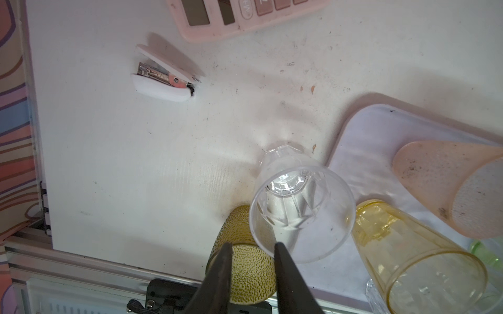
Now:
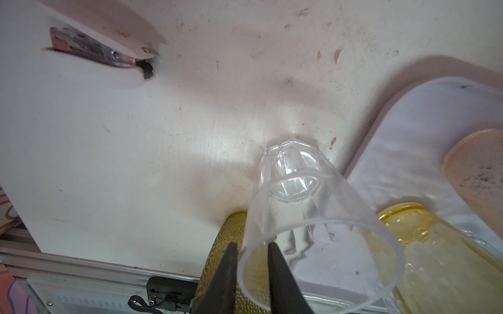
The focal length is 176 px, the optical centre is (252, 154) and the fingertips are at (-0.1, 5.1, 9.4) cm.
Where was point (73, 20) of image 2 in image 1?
[155, 58]
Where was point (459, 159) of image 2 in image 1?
[399, 160]
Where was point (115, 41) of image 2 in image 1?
[178, 71]
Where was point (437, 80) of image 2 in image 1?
[373, 106]
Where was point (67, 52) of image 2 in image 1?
[146, 76]
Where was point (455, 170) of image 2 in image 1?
[398, 168]
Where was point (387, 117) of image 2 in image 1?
[347, 128]
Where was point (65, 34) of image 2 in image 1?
[147, 66]
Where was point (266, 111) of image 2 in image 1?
[267, 123]
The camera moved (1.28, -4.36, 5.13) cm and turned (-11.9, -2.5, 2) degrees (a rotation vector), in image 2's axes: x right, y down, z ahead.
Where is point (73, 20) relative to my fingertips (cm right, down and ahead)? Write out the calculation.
Match in image 1: (155, 58)
Lens distortion: small
Without the rotation = (155, 58) rotated by (11.9, 2.5, -2) degrees = (147, 11)
Disparity in x = 147 - 73 = 74 px
Pixels from centre = 147 - 252 = -105 px
Depth = (focal length * move right - pixels from centre * move ahead) / disparity = (176 * 1.28 - (-105) * 5.13) / 74 = (225.28 - (-538.65)) / 74 = 763.93 / 74 = 10.3 cm
Right of the camera: about -10.5 cm
Down from the camera: about -7.3 cm
Offset = (right, down, depth) - fingertips = (-10.5, -7.3, 10.3) - (-0.1, 5.1, 9.4) = (-10.4, -12.4, 0.9) cm
Between the fingers? no
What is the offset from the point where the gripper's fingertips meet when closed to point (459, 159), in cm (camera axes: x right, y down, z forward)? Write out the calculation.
Match in image 1: (399, 160)
Lens distortion: small
Without the rotation = (399, 160) rotated by (11.9, 2.5, -2) degrees = (415, 117)
Disparity in x = 415 - 459 = -44 px
Pixels from centre = 415 - 252 = 163 px
Depth = (focal length * move right - pixels from centre * move ahead) / disparity = (176 * 1.28 - 163 * 5.13) / (-44) = (225.28 - 836.19) / (-44) = -610.91 / (-44) = 13.9 cm
Right of the camera = (x - centre x) * depth / focal length = (459 - 252) * 13.9 / 176 = 16.3 cm
Down from the camera = (y - centre y) * depth / focal length = (159 - 154) * 13.9 / 176 = 0.4 cm
Offset = (right, down, depth) - fingertips = (16.3, 0.4, 13.9) - (-0.1, 5.1, 9.4) = (16.4, -4.7, 4.5) cm
Between the fingers? no
